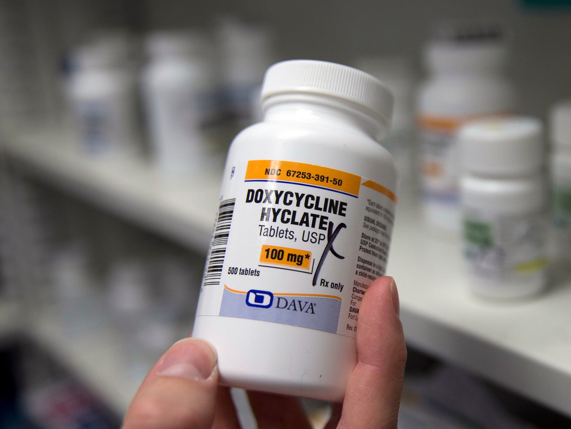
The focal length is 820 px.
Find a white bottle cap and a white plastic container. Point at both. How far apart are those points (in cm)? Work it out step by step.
White bottle cap: at (329, 85), depth ≈ 32.3 cm
White plastic container: at (301, 232), depth ≈ 30.5 cm
Gap across the image ≈ 5.8 cm
Depth gap = 32.3 - 30.5 = 1.8 cm
Total distance = √(gap across the image² + depth gap²) = √(5.8² + 1.8²) = 6.1 cm
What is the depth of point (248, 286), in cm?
30.6
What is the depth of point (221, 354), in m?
0.307
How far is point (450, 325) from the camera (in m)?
0.381
